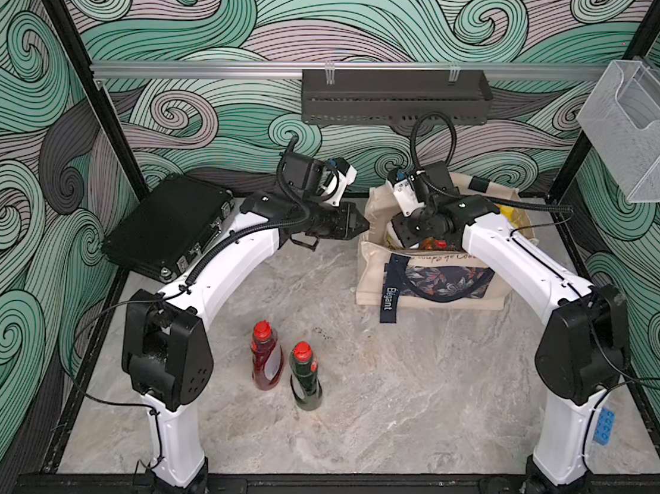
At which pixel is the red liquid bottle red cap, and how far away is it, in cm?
(268, 361), 79.5 cm
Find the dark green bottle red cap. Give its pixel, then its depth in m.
(306, 388), 0.764 m
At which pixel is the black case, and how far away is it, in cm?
(158, 220), 119.9 cm
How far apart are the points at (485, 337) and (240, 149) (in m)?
0.775
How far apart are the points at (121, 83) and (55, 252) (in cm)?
41.7
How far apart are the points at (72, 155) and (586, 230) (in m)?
1.264
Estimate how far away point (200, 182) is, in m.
1.203
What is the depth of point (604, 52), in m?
0.960
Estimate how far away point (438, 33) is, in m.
0.926
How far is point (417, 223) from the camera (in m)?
0.783
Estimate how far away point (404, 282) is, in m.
0.879
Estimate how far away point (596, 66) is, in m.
0.970
